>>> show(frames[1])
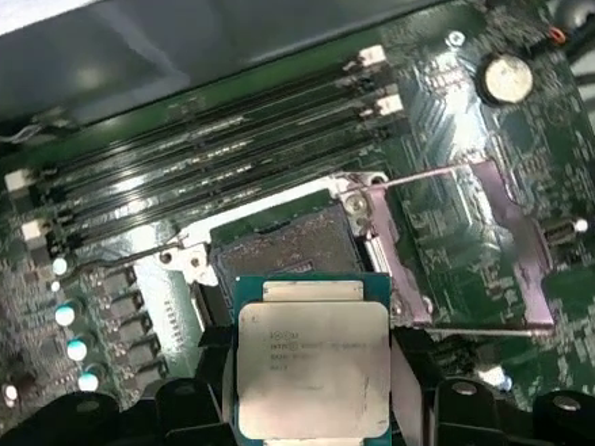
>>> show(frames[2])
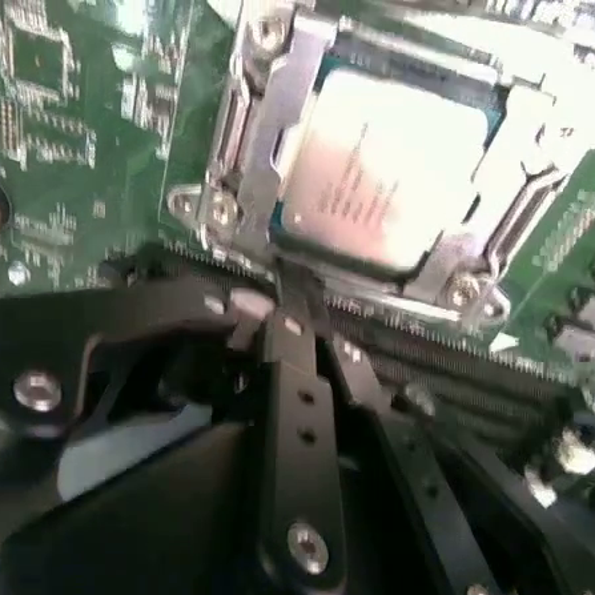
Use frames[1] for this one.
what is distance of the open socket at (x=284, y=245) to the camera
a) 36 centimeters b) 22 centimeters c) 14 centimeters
b)
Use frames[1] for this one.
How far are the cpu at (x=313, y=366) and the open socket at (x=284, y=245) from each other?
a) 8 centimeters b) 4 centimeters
a)
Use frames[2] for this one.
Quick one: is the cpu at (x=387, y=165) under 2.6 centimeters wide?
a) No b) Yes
a)
